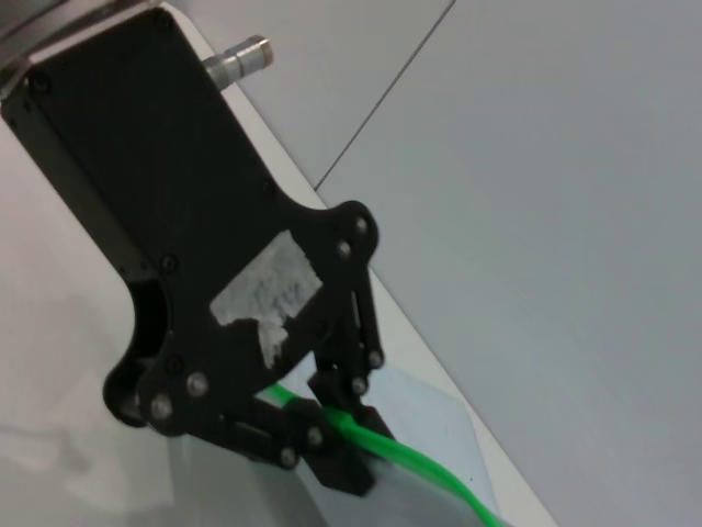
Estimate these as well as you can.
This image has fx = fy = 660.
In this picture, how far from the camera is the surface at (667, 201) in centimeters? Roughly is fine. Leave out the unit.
43

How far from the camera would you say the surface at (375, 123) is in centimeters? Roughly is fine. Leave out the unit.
60

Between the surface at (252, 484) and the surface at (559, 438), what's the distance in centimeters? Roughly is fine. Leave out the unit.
25

